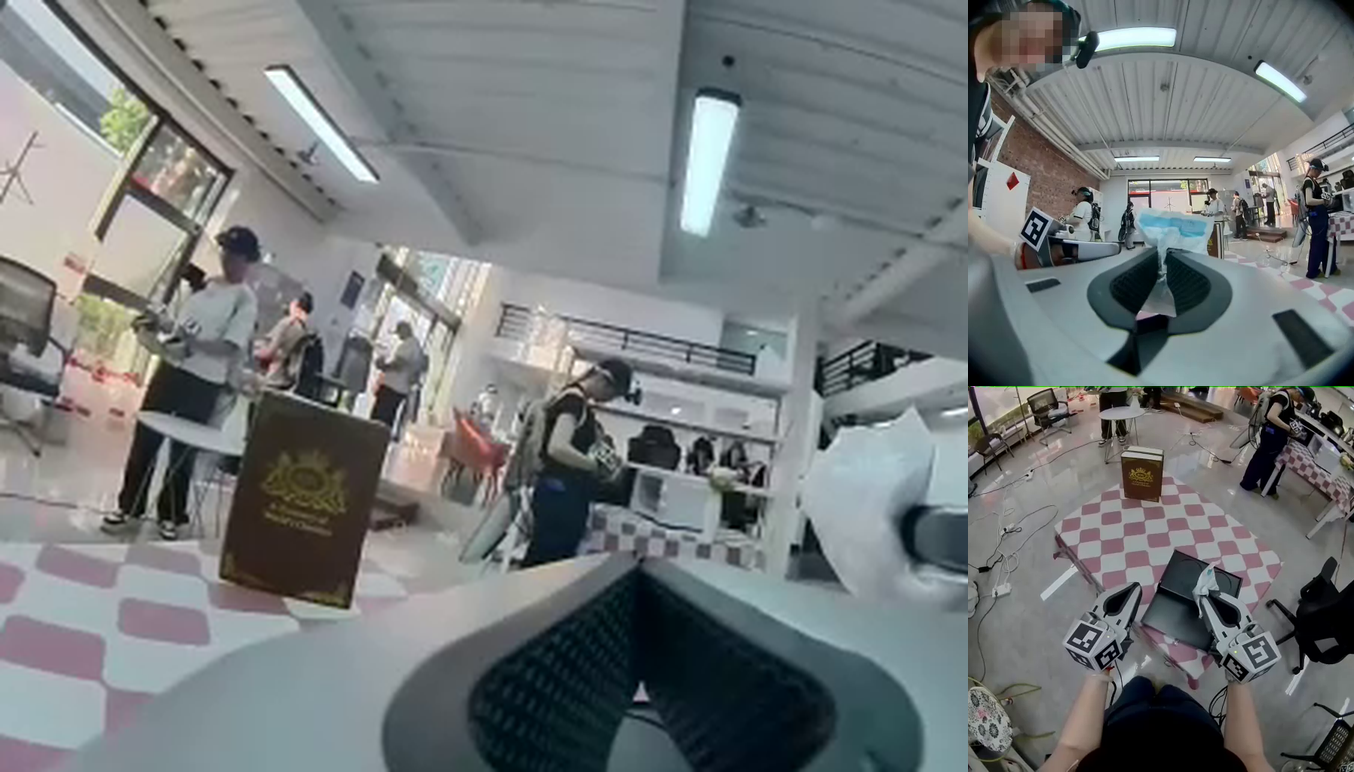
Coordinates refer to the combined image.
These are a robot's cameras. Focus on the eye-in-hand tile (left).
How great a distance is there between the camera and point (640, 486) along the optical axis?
241.4 centimetres

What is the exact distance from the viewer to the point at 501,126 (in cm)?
279.7

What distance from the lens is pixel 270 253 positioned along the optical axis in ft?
14.905

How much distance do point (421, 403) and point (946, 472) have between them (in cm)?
611.3

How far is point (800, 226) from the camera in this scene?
8.128ft

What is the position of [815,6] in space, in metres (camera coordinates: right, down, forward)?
(1.228, -1.571, 1.076)

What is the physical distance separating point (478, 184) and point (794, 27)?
2781mm

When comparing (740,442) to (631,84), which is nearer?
(631,84)

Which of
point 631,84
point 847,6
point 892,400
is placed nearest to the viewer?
point 847,6

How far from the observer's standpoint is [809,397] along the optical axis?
3.216 m

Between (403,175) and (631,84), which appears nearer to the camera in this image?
(631,84)

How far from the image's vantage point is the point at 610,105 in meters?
2.199

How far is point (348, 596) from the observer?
55.2 centimetres

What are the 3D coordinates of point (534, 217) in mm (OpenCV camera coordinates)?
(393, -1500, 3835)

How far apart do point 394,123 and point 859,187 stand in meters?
3.287

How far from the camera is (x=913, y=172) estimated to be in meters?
1.550

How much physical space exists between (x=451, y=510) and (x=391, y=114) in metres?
3.331
